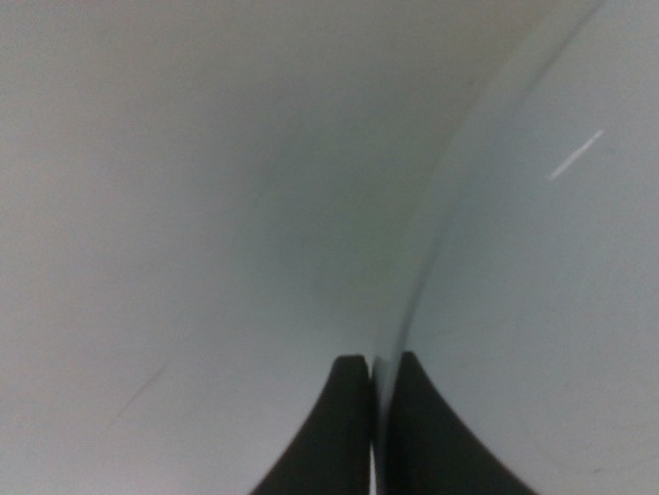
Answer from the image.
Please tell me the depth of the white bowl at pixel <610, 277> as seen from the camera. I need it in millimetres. about 134 millimetres
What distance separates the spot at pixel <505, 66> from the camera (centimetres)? about 14.0 centimetres
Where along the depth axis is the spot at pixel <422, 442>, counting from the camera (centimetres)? about 8.9 centimetres
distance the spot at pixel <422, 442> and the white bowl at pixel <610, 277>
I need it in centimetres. about 6.9 centimetres
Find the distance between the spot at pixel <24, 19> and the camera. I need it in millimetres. about 124 millimetres
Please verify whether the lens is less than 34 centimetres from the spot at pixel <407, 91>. yes
